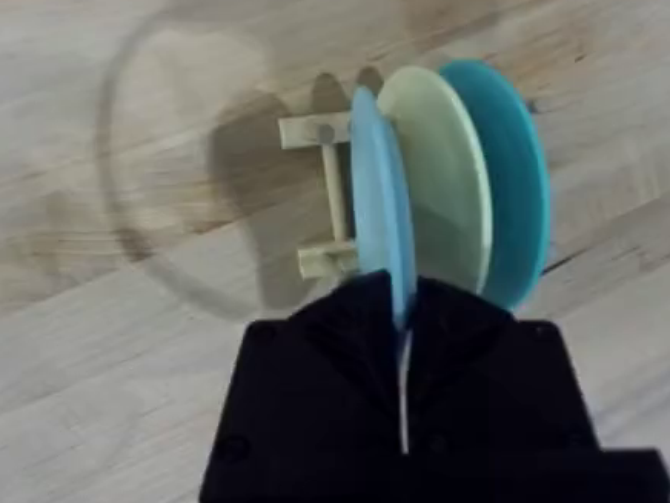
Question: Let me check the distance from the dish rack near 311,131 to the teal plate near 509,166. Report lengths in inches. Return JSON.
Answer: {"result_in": 5}

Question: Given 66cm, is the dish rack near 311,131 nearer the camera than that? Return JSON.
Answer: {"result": true}

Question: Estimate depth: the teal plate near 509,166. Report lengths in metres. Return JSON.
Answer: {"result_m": 0.21}

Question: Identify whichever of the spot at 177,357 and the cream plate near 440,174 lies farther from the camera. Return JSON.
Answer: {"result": "spot at 177,357"}

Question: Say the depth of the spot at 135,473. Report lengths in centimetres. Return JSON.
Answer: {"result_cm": 32}

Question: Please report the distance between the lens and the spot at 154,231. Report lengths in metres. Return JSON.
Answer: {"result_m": 0.30}

